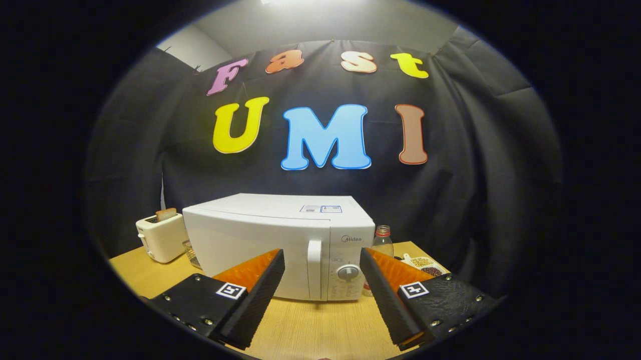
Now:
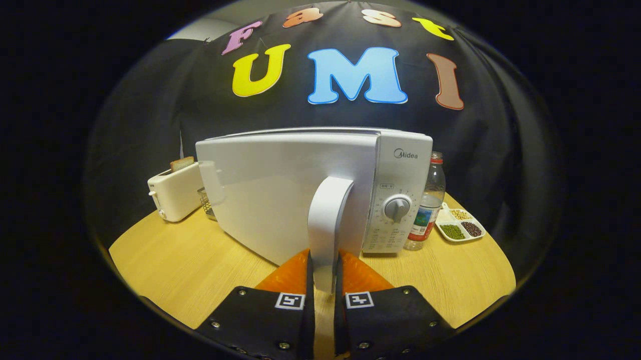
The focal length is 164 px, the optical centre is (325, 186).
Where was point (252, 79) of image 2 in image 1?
[232, 134]
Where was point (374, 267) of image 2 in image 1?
[337, 310]
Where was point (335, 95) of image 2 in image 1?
[306, 161]
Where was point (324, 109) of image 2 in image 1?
[295, 175]
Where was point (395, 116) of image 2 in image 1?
[359, 181]
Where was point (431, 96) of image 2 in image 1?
[395, 154]
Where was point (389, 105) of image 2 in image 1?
[353, 170]
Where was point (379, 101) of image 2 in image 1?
[345, 168]
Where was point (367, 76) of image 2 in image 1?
[336, 140]
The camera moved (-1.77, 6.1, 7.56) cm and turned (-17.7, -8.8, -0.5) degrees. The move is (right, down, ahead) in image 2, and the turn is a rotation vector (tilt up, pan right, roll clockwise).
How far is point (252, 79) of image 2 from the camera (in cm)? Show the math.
In image 1: (232, 134)
Lens distortion: too large to triangulate
Estimated depth ~ 50.8 cm
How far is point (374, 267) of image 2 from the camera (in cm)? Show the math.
In image 1: (337, 310)
Lens distortion: too large to triangulate
Estimated depth ~ 25.0 cm
